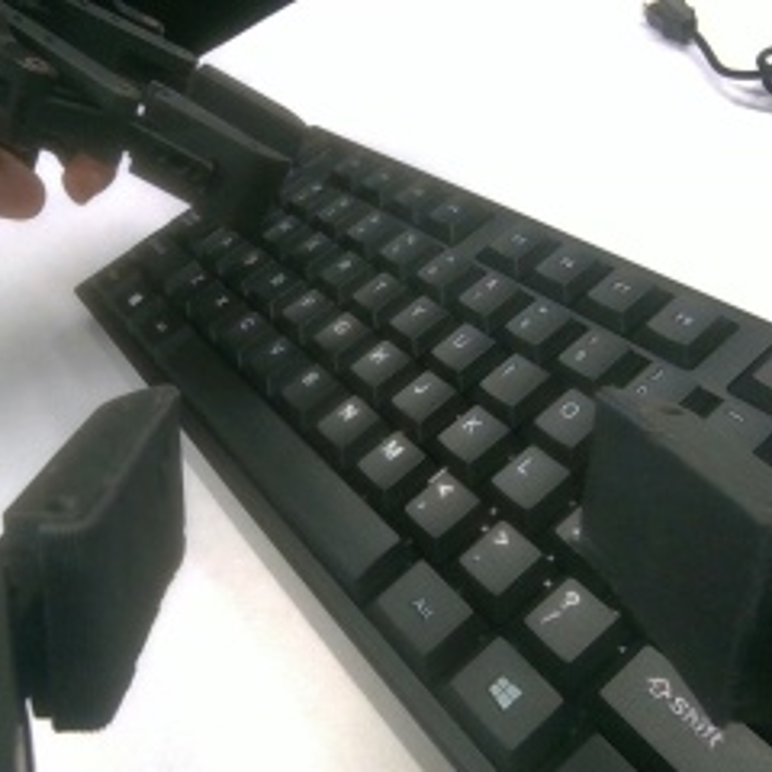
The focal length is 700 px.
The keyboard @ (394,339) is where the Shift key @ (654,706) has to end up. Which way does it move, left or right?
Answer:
Left.
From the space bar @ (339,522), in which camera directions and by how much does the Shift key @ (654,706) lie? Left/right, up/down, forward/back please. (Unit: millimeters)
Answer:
Right: 55 mm / down: 24 mm / back: 47 mm.
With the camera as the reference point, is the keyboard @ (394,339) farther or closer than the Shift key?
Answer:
Farther.
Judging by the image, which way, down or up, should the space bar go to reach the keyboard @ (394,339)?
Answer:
Up.
